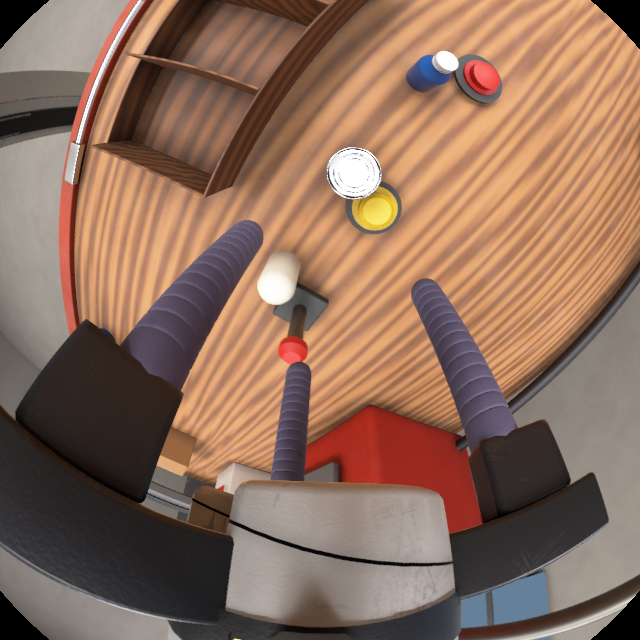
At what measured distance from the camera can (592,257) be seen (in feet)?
0.901

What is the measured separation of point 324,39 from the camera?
0.474ft

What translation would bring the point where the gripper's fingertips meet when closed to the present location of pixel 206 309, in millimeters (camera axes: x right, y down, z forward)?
(-31, 8, -82)

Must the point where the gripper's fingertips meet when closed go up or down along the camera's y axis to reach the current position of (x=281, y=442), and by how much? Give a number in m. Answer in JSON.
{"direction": "down", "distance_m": 0.073}

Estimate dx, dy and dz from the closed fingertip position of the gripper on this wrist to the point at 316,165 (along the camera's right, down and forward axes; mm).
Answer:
(-7, -168, 114)

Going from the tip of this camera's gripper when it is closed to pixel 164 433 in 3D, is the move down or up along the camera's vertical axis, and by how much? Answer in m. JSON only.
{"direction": "down", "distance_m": 0.030}

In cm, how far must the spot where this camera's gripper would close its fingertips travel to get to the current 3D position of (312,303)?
20.7

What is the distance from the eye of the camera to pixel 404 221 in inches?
11.44

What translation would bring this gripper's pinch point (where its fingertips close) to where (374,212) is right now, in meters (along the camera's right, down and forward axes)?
(0.057, -0.108, 0.117)

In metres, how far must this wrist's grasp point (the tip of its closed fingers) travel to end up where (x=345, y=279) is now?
0.212

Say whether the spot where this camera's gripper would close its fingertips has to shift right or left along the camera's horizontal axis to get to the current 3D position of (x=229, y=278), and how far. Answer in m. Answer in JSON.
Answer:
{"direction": "left", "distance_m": 0.030}

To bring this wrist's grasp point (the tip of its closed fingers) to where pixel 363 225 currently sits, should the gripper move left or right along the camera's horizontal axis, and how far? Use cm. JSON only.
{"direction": "right", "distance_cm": 4.8}

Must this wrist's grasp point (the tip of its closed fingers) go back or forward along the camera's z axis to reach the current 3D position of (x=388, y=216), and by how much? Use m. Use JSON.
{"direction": "forward", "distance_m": 0.118}

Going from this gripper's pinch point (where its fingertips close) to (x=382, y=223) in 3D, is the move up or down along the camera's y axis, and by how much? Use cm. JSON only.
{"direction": "up", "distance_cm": 9.8}

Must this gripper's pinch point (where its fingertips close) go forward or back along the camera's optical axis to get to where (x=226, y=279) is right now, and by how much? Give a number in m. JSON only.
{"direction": "back", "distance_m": 0.068}

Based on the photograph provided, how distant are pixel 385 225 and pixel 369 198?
0.043 m

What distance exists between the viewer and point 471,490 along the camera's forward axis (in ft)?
1.516

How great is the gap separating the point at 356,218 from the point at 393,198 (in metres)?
0.050

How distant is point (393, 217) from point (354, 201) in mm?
50

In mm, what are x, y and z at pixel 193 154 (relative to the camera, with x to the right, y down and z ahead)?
(-156, -204, 238)
